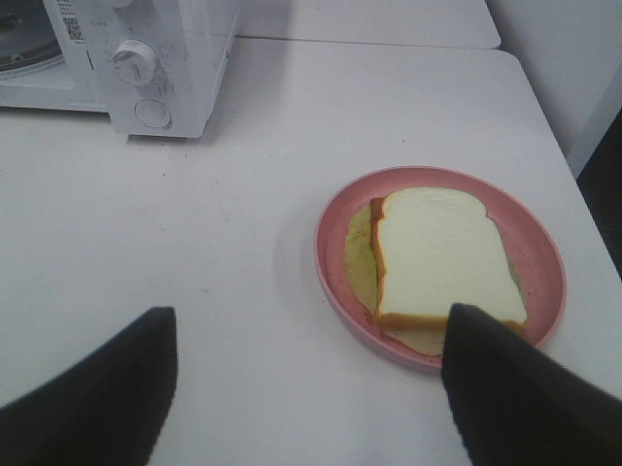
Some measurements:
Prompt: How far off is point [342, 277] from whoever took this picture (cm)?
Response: 41.2 cm or so.

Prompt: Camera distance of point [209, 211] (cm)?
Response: The camera is 47.5 cm from point [209, 211].

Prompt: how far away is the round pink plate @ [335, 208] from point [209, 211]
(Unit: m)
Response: Estimated: 0.126 m.

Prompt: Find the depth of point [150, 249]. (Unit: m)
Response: Close to 0.442 m.

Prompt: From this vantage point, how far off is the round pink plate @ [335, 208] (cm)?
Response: That's 44.5 cm.

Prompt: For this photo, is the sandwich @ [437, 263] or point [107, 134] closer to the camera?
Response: It's the sandwich @ [437, 263].

